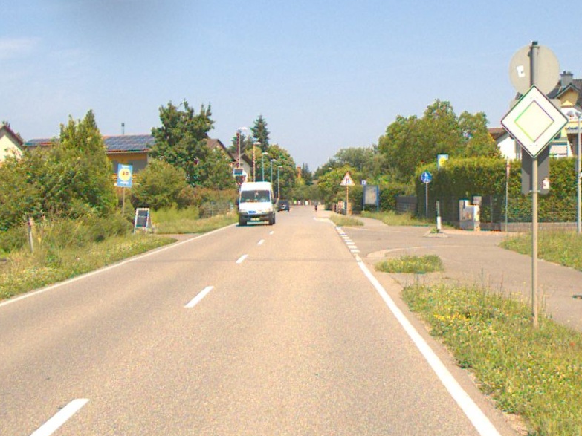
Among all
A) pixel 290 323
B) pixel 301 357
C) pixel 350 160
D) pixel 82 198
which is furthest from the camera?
pixel 350 160

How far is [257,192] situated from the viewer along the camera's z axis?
233 feet

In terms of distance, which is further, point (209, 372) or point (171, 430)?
point (209, 372)

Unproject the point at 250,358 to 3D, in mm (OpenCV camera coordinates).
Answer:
(-386, 1298, 11707)

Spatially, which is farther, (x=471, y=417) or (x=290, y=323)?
(x=290, y=323)

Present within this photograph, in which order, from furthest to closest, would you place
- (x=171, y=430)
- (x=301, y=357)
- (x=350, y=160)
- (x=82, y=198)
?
(x=350, y=160)
(x=82, y=198)
(x=301, y=357)
(x=171, y=430)

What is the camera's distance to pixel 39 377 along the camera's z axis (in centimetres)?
1048

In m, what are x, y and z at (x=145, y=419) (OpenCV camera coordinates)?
(-1.03, 1.36, 8.55)

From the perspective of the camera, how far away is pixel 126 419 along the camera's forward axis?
844 centimetres

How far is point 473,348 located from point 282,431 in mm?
4062

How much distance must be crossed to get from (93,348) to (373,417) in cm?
483

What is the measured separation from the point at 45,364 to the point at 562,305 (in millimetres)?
10200

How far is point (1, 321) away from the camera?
16.2 meters

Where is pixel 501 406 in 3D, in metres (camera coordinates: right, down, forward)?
(1.58, 1.35, 8.99)

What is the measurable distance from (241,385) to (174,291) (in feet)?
34.1

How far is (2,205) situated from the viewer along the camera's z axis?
35.1 meters

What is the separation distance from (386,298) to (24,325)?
5.91 metres

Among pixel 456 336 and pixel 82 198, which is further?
pixel 82 198

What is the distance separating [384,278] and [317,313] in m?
7.54

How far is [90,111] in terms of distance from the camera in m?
59.5

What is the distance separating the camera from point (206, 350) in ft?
40.6

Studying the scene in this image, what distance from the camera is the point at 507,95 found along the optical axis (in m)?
14.0

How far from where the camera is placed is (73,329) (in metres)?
14.8
